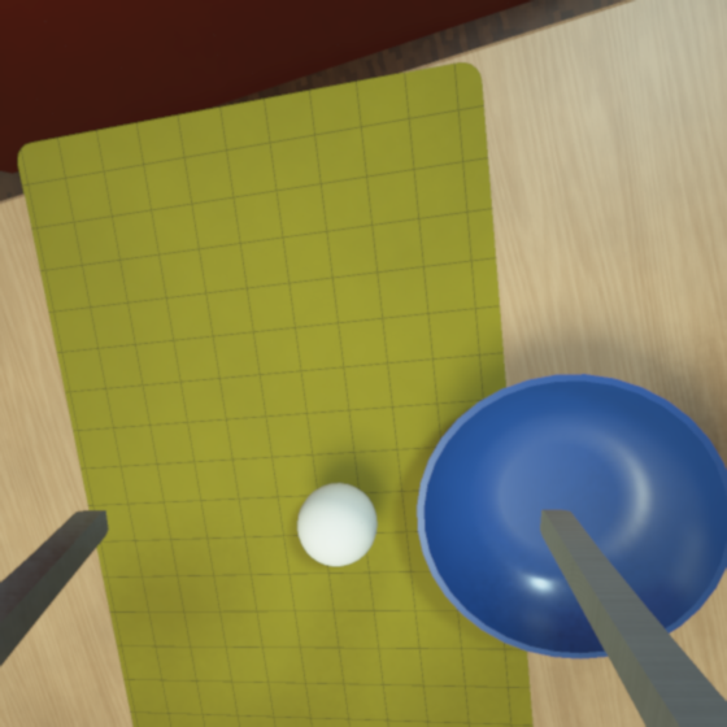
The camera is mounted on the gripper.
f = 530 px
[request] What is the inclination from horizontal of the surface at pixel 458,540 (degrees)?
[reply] 43°
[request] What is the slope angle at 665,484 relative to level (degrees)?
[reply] 37°
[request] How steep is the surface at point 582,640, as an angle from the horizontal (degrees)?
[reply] 62°
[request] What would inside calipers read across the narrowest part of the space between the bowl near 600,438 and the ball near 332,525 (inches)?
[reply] 0.9 in
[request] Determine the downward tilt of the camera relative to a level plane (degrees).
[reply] 76°
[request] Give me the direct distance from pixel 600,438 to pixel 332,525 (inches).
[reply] 5.3 in
